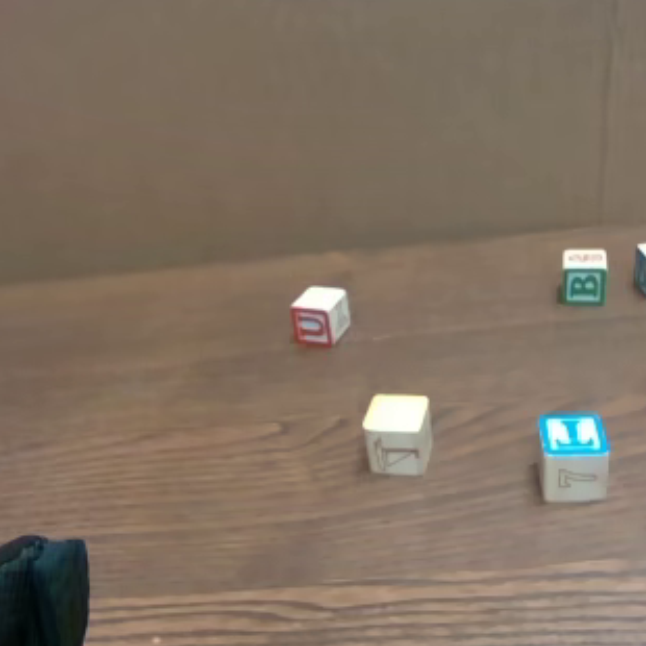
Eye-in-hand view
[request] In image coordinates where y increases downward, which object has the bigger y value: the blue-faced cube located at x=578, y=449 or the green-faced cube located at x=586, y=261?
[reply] The blue-faced cube.
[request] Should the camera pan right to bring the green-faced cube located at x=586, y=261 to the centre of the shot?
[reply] Yes.
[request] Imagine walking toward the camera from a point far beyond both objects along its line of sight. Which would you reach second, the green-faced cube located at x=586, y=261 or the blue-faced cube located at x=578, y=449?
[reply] The blue-faced cube.
